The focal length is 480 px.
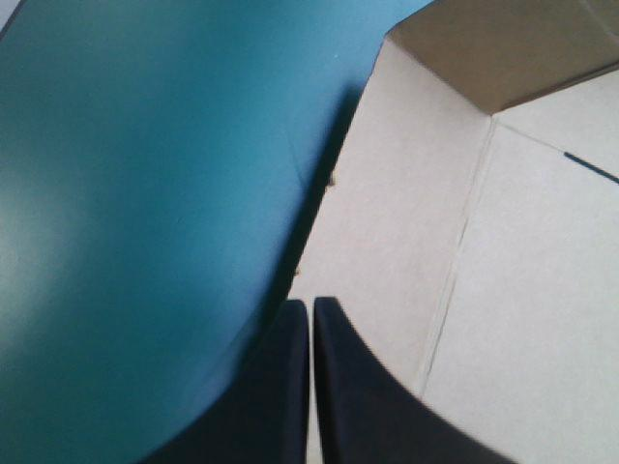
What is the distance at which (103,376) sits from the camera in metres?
0.23

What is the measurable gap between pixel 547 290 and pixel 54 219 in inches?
11.49

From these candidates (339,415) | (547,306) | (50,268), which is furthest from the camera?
(547,306)

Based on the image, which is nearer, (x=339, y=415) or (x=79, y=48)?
(x=339, y=415)

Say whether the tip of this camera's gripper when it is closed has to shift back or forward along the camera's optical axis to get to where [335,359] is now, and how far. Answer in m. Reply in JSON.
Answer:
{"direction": "back", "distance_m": 0.033}

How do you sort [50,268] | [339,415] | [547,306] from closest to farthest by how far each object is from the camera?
[339,415], [50,268], [547,306]

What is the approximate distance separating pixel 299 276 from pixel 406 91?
0.14 metres

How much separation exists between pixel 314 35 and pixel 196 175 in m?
0.11

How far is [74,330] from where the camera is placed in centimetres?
23.3

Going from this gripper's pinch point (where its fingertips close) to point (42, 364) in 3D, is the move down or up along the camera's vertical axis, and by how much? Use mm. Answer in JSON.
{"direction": "down", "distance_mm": 42}

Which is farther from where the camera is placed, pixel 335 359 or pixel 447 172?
pixel 447 172

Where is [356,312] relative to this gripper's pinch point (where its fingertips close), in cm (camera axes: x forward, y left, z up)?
(13.3, -2.5, -2.4)

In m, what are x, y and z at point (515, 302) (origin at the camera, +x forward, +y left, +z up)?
(0.302, -0.131, -0.059)

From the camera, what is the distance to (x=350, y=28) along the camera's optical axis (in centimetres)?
29.7

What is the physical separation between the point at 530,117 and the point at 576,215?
0.07 meters

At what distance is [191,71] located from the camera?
0.874 feet

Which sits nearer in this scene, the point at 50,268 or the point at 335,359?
the point at 335,359

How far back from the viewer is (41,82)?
0.24 meters

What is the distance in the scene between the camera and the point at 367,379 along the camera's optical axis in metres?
0.08

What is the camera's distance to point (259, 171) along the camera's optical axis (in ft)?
0.88

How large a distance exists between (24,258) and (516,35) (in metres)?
0.27

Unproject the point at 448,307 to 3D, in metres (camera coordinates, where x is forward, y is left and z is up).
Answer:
(0.289, -0.086, -0.060)

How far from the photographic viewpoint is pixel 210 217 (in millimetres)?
258

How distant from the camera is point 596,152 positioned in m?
0.34

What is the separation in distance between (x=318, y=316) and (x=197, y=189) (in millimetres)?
169

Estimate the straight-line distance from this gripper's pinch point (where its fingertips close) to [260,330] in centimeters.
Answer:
14.4

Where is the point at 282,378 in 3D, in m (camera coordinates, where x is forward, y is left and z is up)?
(0.081, 0.004, -0.029)
